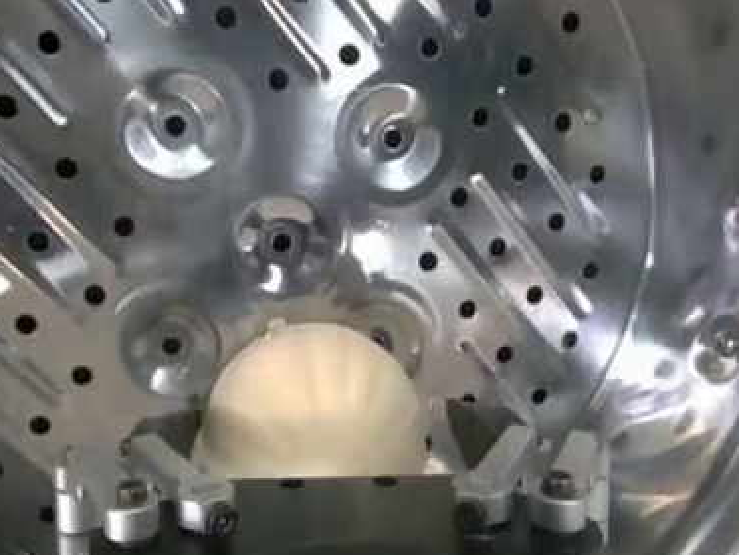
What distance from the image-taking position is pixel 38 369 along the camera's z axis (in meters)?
0.207

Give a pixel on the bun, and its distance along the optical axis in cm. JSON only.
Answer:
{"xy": [316, 415], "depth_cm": 22.0}

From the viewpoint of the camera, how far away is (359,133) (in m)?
0.220

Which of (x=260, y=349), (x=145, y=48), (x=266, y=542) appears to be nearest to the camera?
(x=266, y=542)

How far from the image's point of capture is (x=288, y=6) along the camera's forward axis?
0.675 ft

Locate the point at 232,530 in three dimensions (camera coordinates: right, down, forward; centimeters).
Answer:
(-3.2, 5.8, 14.8)

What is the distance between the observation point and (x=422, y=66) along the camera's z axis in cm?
22.2

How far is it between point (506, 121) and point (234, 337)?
0.398 ft

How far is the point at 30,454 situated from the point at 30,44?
13.3 centimetres

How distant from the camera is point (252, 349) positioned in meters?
0.231

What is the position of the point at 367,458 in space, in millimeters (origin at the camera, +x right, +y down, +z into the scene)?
(-1, 61, 220)

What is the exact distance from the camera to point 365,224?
0.741ft

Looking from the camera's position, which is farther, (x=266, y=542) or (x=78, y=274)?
(x=78, y=274)

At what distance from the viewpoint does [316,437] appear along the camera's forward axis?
21.6 cm

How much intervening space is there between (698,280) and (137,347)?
0.190m

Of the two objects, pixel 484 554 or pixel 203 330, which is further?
pixel 203 330

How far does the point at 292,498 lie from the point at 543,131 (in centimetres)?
15.5

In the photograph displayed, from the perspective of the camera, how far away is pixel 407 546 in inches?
5.53
